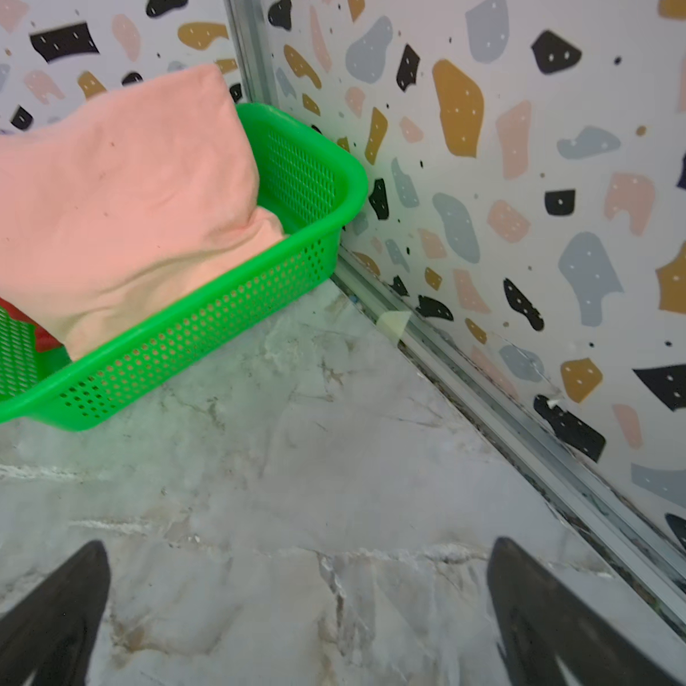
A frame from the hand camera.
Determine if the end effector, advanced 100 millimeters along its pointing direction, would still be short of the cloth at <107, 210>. Yes.
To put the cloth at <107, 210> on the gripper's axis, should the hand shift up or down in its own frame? It's up in the gripper's frame.
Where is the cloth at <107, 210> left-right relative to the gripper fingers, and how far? For the cloth at <107, 210>: 144 millimeters left.
